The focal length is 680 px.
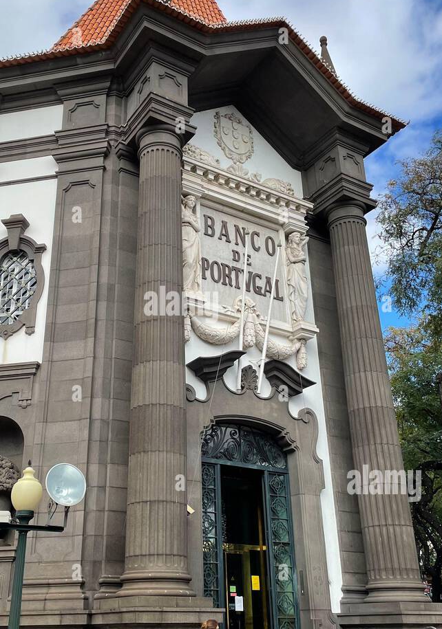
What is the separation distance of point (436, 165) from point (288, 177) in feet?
16.0

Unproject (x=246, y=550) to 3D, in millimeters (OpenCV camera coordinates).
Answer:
(594, 5465, 15569)

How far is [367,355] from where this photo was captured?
17661 mm

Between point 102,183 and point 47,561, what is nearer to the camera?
point 47,561

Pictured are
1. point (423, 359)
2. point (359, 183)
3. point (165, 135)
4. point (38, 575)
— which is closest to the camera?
point (38, 575)

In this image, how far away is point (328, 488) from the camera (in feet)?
55.2

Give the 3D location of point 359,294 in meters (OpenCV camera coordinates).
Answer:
(3.70, -0.53, 18.48)

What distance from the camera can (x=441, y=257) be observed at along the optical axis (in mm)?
20240

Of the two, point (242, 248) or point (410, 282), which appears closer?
point (242, 248)

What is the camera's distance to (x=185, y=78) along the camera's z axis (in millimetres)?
16439

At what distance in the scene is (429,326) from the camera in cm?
2203

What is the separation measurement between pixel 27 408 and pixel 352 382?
818 cm

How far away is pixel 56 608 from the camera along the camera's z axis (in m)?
11.9

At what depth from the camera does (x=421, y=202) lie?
21.9 metres

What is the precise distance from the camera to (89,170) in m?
16.3

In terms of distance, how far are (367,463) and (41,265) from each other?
9.13m

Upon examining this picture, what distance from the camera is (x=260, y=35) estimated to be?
18.1 m

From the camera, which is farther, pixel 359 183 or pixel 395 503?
pixel 359 183

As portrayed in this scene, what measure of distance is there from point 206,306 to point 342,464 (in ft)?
17.6

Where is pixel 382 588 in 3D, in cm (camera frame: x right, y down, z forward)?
(359, 611, 1520)

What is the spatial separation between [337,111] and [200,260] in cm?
652

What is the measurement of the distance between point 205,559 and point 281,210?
9.70 m

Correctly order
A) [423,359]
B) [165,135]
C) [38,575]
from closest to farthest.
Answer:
1. [38,575]
2. [165,135]
3. [423,359]
